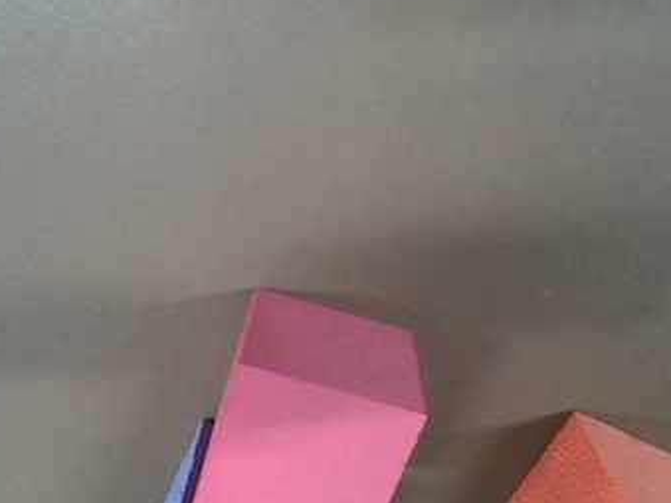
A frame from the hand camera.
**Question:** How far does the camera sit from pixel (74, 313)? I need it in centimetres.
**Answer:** 28.0 cm or so.

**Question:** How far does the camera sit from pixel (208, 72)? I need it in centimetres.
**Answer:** 25.1 cm or so.

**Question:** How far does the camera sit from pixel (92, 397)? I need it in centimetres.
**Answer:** 29.3 cm or so.

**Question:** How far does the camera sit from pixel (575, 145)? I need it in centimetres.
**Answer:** 25.9 cm or so.

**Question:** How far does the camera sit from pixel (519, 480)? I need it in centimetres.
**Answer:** 30.6 cm or so.

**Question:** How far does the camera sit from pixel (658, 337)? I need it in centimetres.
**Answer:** 28.4 cm or so.

